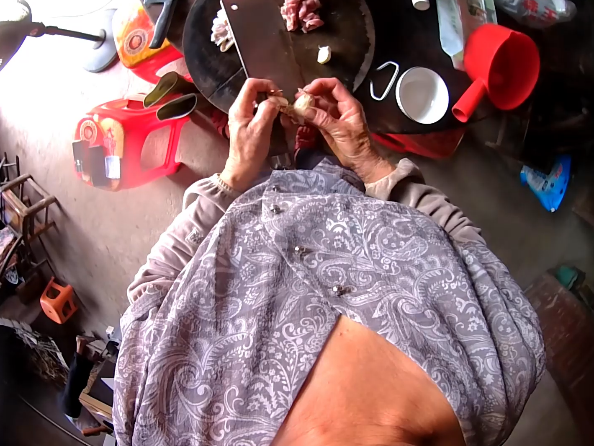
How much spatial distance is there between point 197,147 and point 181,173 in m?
0.175

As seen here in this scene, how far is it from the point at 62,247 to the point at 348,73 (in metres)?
2.261

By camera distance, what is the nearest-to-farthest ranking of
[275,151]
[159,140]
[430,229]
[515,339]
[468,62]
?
[515,339]
[430,229]
[275,151]
[468,62]
[159,140]

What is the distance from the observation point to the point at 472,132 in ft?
3.946

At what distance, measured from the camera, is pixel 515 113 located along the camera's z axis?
3.098ft

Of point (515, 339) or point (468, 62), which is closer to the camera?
point (515, 339)

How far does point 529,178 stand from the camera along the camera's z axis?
47.39 inches

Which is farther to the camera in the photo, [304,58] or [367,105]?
[367,105]

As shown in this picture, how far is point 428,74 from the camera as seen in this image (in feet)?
1.377

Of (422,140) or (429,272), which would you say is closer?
(429,272)

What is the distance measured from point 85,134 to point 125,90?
0.499m

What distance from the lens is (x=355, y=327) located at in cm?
17.8

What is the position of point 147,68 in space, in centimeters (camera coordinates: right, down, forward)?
(-54.7, -56.0, 69.9)

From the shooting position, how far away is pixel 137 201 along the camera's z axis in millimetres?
1327

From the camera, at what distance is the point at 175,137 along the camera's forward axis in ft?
3.439

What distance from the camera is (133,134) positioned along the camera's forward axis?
30.21 inches

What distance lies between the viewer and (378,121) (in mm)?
501

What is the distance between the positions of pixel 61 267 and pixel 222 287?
8.005 feet

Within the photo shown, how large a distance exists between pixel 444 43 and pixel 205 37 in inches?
20.41

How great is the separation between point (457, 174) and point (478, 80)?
1190 mm

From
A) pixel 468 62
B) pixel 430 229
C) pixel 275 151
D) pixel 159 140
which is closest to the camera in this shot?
pixel 430 229

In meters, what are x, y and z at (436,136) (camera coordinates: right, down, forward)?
(0.489, -0.298, 0.775)

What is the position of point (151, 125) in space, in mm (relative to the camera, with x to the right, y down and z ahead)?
(-549, -364, 813)
